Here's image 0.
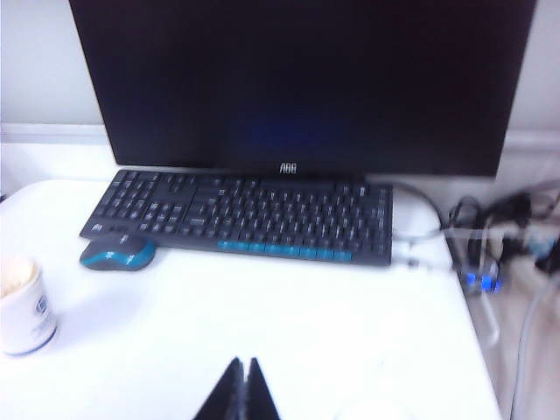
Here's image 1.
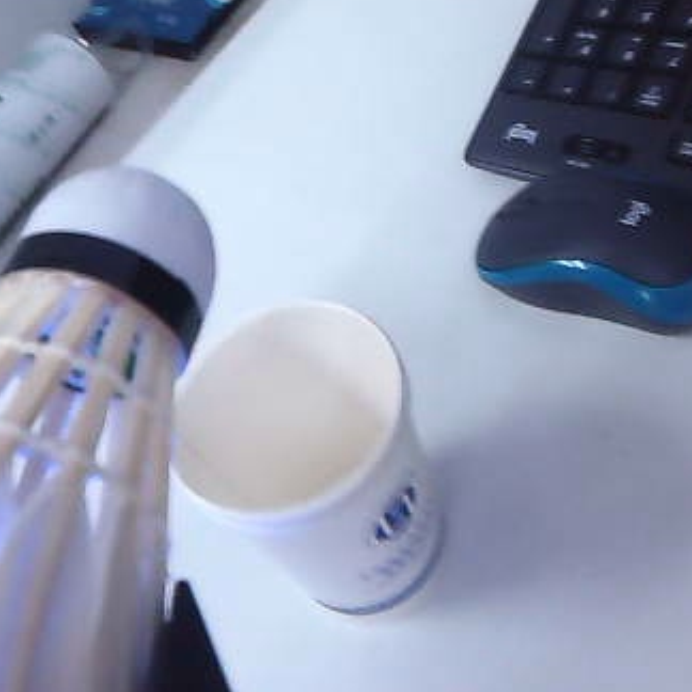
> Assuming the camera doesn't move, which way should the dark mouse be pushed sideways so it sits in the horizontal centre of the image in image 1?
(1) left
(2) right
(1)
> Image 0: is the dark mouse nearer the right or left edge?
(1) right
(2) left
(2)
